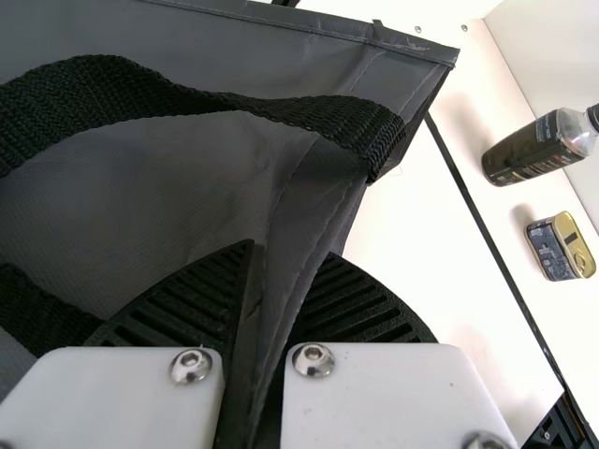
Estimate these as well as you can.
Find the depth of the SPAM tin. Give it in mm. Digits only. Don't guess: give "N/A" if it isn't shown.
=> 529
Where in the image do you see the bottle, and how far from the camera (in mm)? Don't guess: give "N/A" if it isn't shown.
=> x=534, y=149, 485 millimeters
Is point x=493, y=252 further away from the camera than point x=300, y=77? (yes/no)
=> yes
